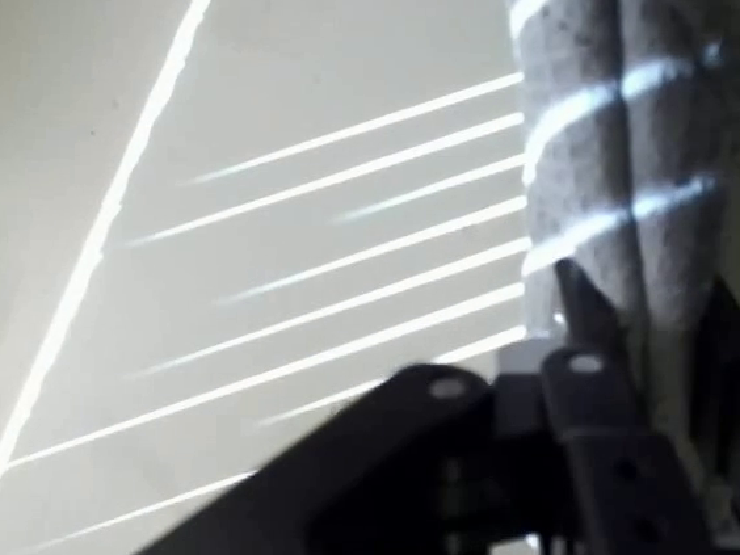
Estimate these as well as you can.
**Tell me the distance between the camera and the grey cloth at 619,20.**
Around 5.3 inches.

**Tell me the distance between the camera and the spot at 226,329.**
Around 15.2 inches.

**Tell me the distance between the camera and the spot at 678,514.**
Around 3.5 inches.

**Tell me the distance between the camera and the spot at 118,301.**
Around 15.3 inches.

